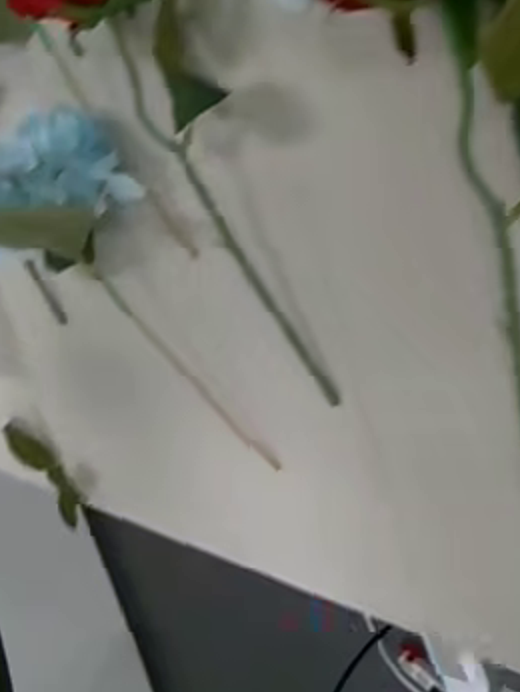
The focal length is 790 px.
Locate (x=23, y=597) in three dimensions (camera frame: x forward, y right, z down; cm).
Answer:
(284.9, -79.1, 83.6)

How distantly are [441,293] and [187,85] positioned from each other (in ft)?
0.504

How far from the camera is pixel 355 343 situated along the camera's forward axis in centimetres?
42.1

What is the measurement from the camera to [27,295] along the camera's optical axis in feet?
2.320

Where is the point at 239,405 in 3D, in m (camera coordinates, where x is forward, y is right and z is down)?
(0.532, -0.013, 0.038)

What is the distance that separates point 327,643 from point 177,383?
174.6cm

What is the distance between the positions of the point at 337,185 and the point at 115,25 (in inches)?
7.03

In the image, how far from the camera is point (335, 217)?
0.391 m

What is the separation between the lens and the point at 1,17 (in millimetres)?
520

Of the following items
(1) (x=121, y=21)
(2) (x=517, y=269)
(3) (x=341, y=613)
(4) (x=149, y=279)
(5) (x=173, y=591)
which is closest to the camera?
(2) (x=517, y=269)

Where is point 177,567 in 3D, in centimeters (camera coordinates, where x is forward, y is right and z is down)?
(262.7, -25.6, 69.2)

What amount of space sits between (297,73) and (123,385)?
34.3cm

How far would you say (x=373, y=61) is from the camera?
330 mm

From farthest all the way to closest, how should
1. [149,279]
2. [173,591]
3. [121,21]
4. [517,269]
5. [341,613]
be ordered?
[173,591]
[341,613]
[149,279]
[121,21]
[517,269]

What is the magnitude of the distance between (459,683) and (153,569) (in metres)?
1.348

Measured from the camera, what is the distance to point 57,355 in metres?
0.715

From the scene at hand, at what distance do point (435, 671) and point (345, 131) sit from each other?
1.633 metres

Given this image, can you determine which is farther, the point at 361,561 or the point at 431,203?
the point at 361,561

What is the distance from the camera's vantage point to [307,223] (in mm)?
408

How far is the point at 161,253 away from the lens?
1.711ft

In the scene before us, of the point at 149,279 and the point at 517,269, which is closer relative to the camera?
the point at 517,269

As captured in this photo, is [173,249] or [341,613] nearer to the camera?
[173,249]

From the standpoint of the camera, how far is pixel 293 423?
497mm
